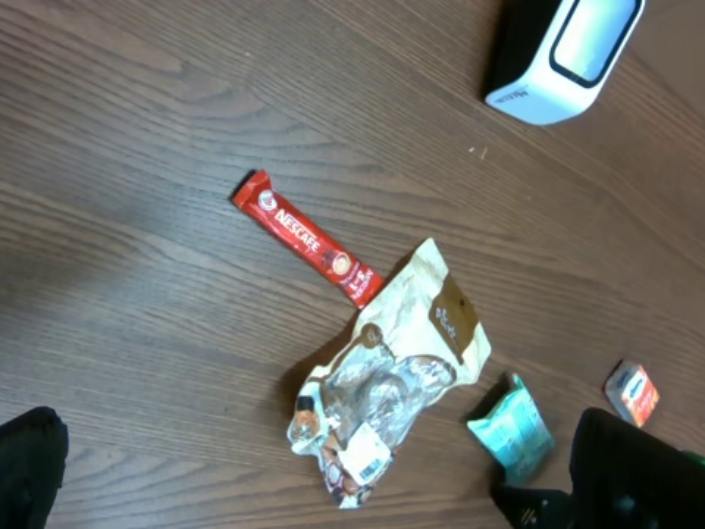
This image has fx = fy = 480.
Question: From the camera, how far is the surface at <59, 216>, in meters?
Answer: 0.300 m

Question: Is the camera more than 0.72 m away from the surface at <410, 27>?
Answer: no

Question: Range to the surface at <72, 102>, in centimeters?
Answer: 29.6 cm

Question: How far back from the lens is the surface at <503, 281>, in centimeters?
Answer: 52.0 cm

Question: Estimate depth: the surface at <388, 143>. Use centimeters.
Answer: 42.5 cm

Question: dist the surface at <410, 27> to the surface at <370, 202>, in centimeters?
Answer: 15.7 cm

